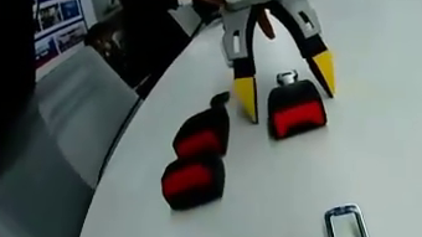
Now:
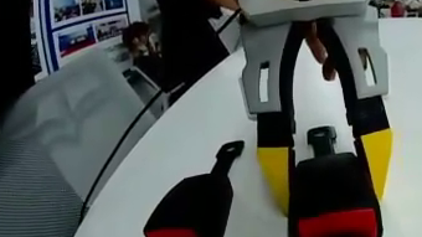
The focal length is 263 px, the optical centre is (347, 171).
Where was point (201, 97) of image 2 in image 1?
[179, 74]
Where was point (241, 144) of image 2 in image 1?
[227, 93]
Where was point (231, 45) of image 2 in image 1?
[190, 29]
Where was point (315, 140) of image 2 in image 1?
[282, 79]
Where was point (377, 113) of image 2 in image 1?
[318, 43]
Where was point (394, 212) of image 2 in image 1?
[338, 106]
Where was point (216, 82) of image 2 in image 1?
[188, 61]
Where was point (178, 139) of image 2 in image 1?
[171, 103]
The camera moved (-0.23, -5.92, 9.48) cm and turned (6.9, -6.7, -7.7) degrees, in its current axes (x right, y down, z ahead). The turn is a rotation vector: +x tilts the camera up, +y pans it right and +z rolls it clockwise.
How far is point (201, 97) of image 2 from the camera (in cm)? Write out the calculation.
Same point in image 1: (179, 74)
Lens distortion: too large to triangulate
Estimated depth ≈ 46.1 cm
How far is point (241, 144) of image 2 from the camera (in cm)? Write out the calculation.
Same point in image 1: (227, 93)
Lens distortion: too large to triangulate
Estimated depth ≈ 25.8 cm
